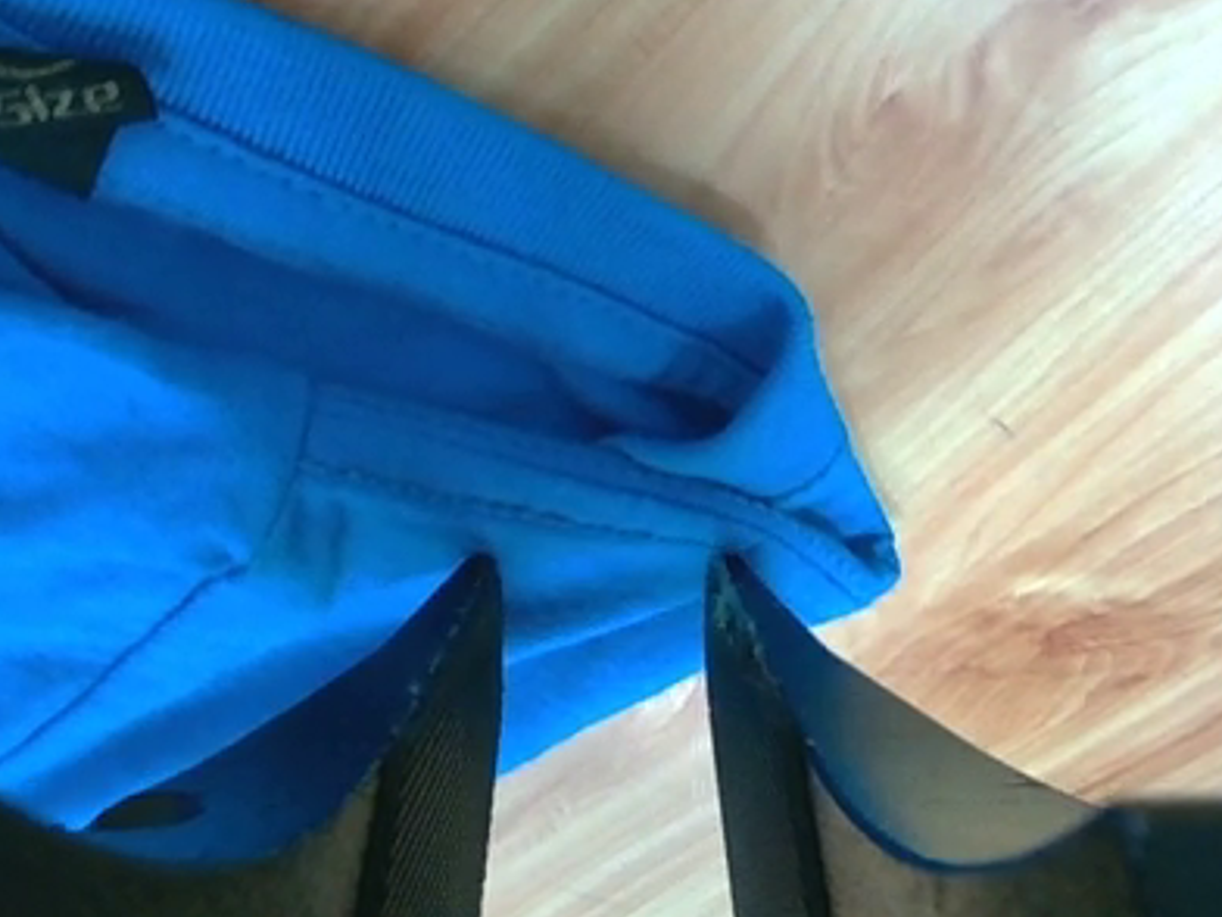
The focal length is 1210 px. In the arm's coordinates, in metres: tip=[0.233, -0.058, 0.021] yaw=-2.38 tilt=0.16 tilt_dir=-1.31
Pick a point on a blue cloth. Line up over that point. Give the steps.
Blue cloth: pixel (26, 488)
Where the gripper would land: (603, 588)
Gap right in the picture ≈ -0.061 m
Gap up in the picture ≈ 0.024 m
Picture right, in the arm's axes = (cos(yaw), sin(yaw)) = (cos(-2.38), sin(-2.38)) = (-0.724, -0.690)
Picture up, in the arm's axes = (-sin(yaw), cos(yaw)) = (0.690, -0.724)
Move = gap right × picture right + gap up × picture up = -0.061 × (-0.724, -0.690) + 0.024 × (0.690, -0.724) = (0.061, 0.025) m
New position = tip + move = (0.233, -0.058) + (0.061, 0.025) = (0.294, -0.033) m
Length of the move = √(0.061² + 0.025²) = 0.066 m
Lined up before the move (within 0.02 m)? 0.066 ≥ 0.02, so no
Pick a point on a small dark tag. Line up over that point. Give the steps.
Small dark tag: pixel (42, 113)
Where the gripper would land: (603, 588)
Gap right in the picture ≈ -0.048 m
Gap up in the picture ≈ 0.065 m
Picture right, in the arm's axes = (cos(yaw), sin(yaw)) = (cos(-2.38), sin(-2.38)) = (-0.724, -0.690)
Picture up, in the arm's axes = (-sin(yaw), cos(yaw)) = (0.690, -0.724)
Move = gap right × picture right + gap up × picture up = -0.048 × (-0.724, -0.690) + 0.065 × (0.690, -0.724) = (0.080, -0.014) m
New position = tip + move = (0.233, -0.058) + (0.080, -0.014) = (0.313, -0.072) m
Length of the move = √(0.080² + (-0.014)²) = 0.081 m
Lined up before the move (within 0.02 m)? 0.081 ≥ 0.02, so no
